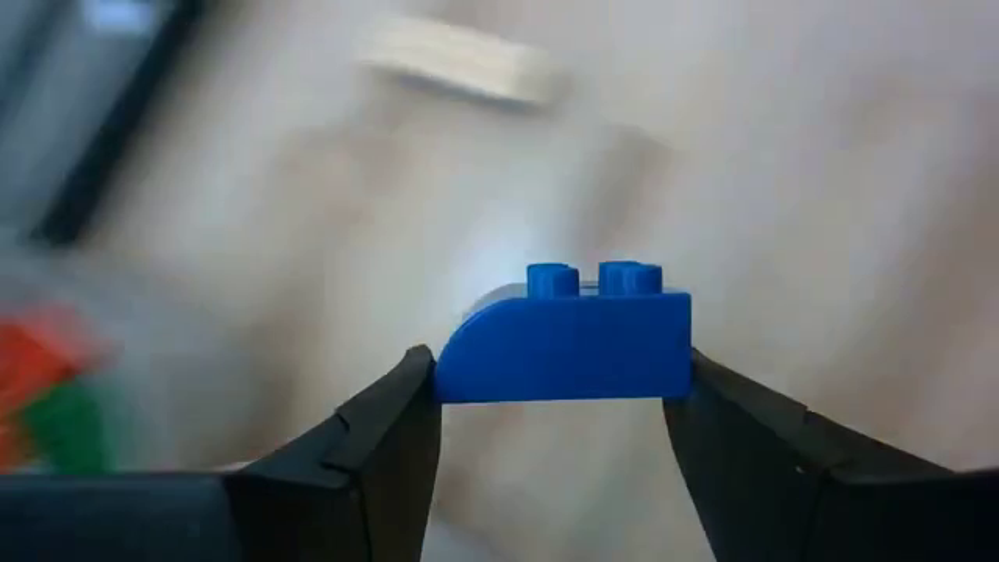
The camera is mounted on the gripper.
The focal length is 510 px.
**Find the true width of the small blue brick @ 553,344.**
Around 0.024 m, I'd say.

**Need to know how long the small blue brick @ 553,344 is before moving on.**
About 0.042 m.

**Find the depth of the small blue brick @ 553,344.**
Roughly 0.089 m from the viewpoint.

